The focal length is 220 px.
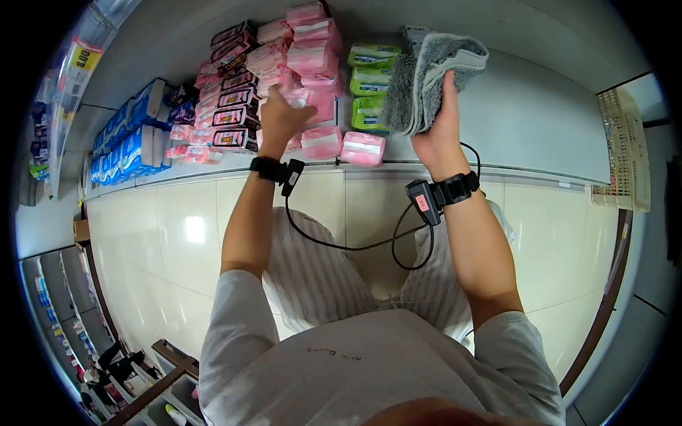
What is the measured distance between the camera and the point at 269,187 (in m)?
0.358

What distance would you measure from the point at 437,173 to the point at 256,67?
50.0 cm

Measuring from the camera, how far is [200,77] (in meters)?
0.527

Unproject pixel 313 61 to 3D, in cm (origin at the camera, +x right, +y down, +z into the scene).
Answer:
(-7.3, -30.7, 36.2)

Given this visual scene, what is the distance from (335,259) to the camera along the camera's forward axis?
0.443 meters

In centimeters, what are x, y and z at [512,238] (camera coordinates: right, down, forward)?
(32.5, 5.1, 34.5)

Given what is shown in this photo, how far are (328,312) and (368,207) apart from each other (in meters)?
0.415

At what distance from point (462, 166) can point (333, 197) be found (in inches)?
22.04

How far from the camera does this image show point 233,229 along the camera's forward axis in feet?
1.083

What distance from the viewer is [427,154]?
29.1 centimetres

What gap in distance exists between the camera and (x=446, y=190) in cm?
28.5

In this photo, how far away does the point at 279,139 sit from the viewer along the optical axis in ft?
1.137

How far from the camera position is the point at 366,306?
1.572 feet

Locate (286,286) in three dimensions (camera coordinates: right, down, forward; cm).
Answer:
(-12.1, 14.1, 38.7)

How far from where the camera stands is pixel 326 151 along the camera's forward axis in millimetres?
471
